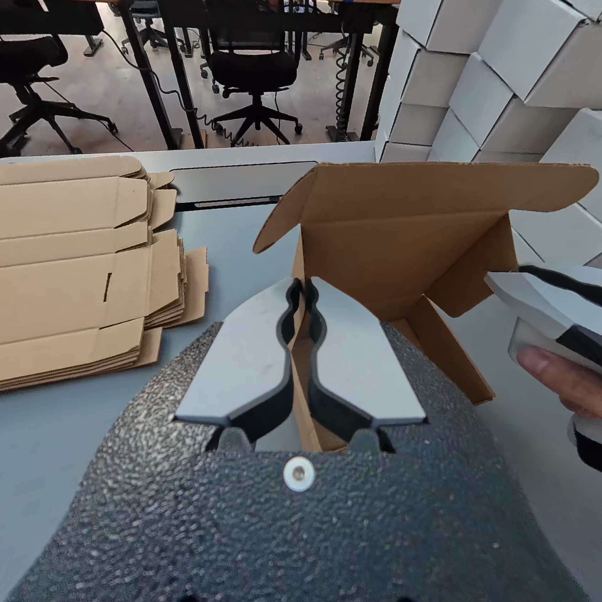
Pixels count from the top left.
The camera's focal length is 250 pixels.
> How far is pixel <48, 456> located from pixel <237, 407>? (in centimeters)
23.6
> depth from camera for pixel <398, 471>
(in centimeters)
4.9
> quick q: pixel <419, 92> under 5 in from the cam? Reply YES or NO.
NO
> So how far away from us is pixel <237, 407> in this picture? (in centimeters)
6.5
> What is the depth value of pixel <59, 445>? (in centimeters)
19.7
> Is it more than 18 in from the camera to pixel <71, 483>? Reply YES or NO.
NO
